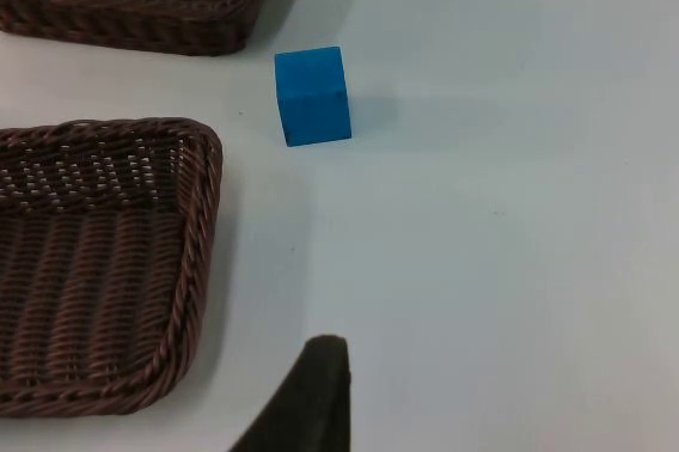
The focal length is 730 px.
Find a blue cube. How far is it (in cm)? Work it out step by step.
Location: (312, 96)
Edge pixels: (305, 52), (318, 142)
Apparent span = √((318 − 305)² + (142 − 52)²) = 91 px
Real span ≈ 6.6 cm
Distance = focal length × real span ÷ apparent span = 730 × 6.6 ÷ 91 = 52.9 cm
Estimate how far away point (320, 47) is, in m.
0.610
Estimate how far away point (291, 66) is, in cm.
52.1
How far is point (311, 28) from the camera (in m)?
0.627
